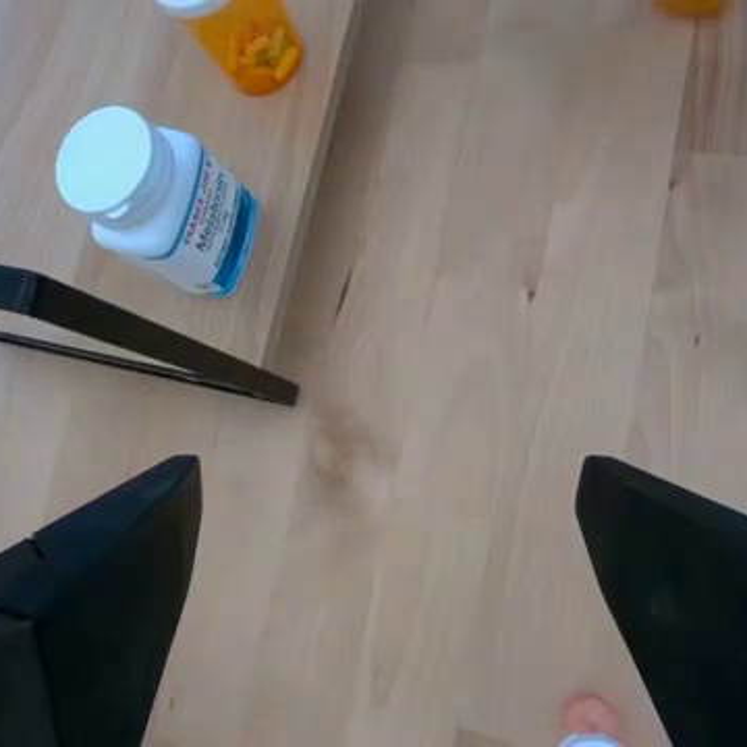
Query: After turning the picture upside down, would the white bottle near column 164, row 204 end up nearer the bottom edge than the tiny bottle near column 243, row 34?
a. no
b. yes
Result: a.
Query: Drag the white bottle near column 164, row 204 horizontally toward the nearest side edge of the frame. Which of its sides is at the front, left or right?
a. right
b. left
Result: b.
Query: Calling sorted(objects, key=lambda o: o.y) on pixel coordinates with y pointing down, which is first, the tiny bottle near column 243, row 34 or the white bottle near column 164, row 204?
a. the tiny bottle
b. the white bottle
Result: a.
